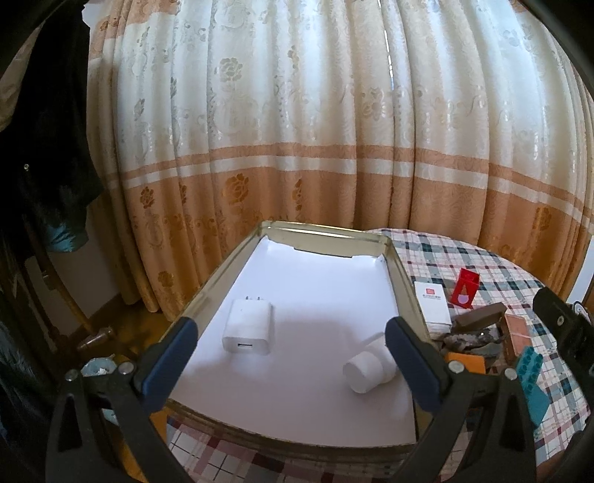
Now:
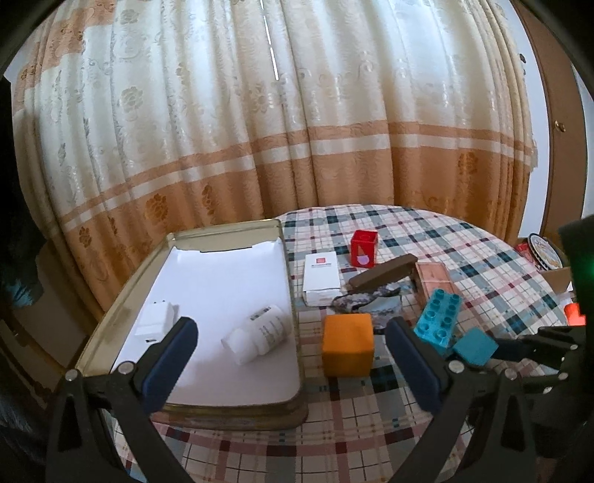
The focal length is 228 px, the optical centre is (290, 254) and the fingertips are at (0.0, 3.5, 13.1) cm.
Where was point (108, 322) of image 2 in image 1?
[190, 310]
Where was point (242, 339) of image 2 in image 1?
[376, 365]
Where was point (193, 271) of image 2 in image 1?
[286, 267]
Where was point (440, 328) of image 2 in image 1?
[528, 382]
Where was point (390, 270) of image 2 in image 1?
[488, 316]
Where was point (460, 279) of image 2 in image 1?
[533, 336]
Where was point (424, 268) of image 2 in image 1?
[511, 320]
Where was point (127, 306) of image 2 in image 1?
[210, 295]
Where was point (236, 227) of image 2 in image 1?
[337, 232]
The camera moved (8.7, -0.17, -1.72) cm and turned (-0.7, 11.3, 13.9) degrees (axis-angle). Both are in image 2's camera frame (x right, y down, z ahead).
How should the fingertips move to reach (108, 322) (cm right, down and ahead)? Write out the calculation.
Same point in image 1: (190, 310)
Lens distortion: too large to triangulate
Depth ≈ 17.5 cm
Right of the camera ≈ -19.2 cm
Down from the camera ≈ 7.2 cm
Offset = (right, down, depth) - fingertips = (-19.2, 7.2, 17.5) - (0.0, 3.5, 13.1) = (-19.2, 3.7, 4.4) cm
Would the fingertips close on that exact spot? no
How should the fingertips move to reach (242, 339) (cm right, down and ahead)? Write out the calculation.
Same point in image 1: (376, 365)
Lens distortion: too large to triangulate
Depth ≈ 16.8 cm
Right of the camera ≈ -3.8 cm
Down from the camera ≈ 6.7 cm
Offset = (right, down, depth) - fingertips = (-3.8, 6.7, 16.8) - (0.0, 3.5, 13.1) = (-3.8, 3.2, 3.7) cm
Would the fingertips close on that exact spot? no
